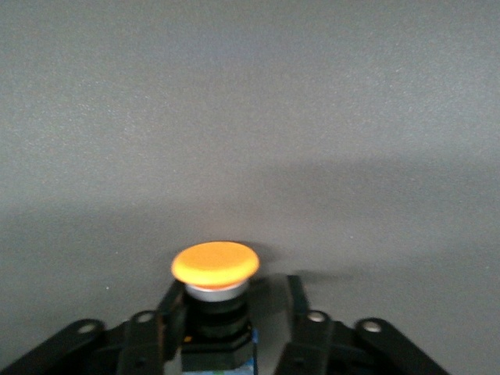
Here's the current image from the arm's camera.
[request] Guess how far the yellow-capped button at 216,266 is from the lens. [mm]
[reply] 133 mm.
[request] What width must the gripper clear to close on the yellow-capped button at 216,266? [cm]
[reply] 4.0 cm.
